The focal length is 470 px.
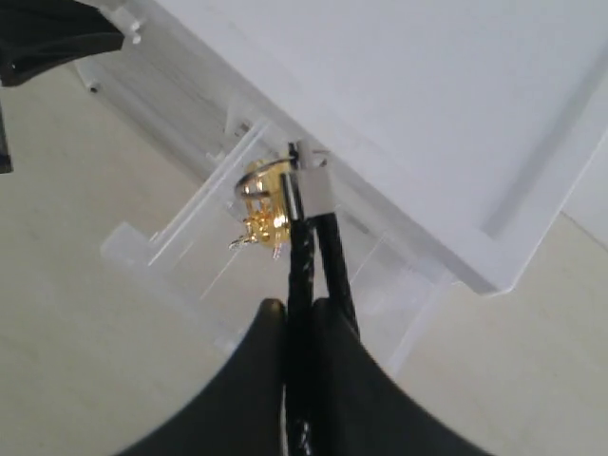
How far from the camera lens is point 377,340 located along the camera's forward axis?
454mm

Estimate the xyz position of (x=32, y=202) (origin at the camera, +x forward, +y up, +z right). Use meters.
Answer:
(0.428, 0.006, -0.244)

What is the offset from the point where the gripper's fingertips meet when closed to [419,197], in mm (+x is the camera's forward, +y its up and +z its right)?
(110, 38, 58)

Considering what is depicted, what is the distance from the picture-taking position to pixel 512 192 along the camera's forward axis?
24.0 cm

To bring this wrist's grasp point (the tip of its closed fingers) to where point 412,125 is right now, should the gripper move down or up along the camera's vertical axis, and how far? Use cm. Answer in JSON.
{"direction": "up", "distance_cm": 7.4}

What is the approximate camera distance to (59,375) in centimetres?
40.0

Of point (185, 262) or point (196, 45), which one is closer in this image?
point (196, 45)

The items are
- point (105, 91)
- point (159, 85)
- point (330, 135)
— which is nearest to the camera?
point (330, 135)

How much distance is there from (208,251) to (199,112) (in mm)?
156

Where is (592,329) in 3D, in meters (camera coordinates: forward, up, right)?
(0.496, -0.126, 0.304)

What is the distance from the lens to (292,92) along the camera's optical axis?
229 millimetres

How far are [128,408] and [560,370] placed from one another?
416 millimetres

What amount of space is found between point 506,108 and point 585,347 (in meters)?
0.359

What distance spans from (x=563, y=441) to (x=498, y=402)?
0.076 m

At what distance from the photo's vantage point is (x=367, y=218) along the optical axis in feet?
1.009

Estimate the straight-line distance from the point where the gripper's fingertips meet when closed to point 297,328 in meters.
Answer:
0.020

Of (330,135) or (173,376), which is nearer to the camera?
(330,135)

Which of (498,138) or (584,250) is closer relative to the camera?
(498,138)

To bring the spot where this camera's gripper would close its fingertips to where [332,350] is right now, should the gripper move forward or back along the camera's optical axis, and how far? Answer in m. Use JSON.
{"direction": "back", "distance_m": 0.030}

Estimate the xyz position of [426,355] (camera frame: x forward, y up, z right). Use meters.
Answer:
(0.458, -0.143, 0.120)

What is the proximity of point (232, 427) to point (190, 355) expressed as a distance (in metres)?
0.381

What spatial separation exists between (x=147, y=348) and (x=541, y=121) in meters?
0.355

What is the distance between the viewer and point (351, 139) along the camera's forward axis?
23.0cm

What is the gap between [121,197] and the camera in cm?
44.3

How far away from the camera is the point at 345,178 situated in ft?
0.783

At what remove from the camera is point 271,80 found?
229 mm

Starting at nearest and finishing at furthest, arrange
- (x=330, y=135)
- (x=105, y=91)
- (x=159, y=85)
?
(x=330, y=135) < (x=159, y=85) < (x=105, y=91)
